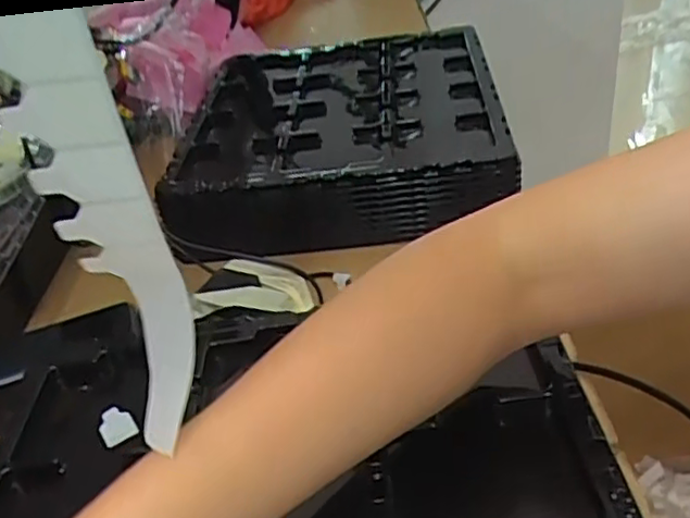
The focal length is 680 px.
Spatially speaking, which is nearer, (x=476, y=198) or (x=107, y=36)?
(x=476, y=198)

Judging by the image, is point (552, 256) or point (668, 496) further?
point (668, 496)

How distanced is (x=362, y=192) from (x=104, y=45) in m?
0.42

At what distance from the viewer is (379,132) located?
0.70 meters

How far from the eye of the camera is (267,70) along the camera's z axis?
1052 millimetres

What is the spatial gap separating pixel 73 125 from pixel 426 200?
0.47 meters

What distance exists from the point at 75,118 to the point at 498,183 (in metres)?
0.50

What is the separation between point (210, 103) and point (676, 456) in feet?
3.13

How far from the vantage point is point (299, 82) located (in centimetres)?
89.6

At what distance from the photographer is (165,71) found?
809 millimetres

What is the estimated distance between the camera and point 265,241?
67.8cm

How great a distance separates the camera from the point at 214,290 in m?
0.54

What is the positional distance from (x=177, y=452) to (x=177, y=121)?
627mm

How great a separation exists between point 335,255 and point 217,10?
23.94 inches

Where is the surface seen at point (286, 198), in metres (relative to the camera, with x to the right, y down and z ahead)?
(-0.055, -0.057, 0.646)

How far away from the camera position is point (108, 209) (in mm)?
203

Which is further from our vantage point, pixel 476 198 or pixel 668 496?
pixel 668 496

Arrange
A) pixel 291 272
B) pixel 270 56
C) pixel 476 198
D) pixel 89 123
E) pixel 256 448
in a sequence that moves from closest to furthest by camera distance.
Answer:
pixel 89 123, pixel 256 448, pixel 291 272, pixel 476 198, pixel 270 56

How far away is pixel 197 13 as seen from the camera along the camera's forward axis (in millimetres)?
1079

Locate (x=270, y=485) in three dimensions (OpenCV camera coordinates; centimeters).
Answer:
(-3.2, 9.5, 28.8)

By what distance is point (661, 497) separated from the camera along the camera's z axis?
1089 mm

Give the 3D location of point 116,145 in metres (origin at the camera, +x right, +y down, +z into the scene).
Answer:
(-0.061, -0.031, 0.184)

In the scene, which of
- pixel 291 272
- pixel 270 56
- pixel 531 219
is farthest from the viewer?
pixel 270 56
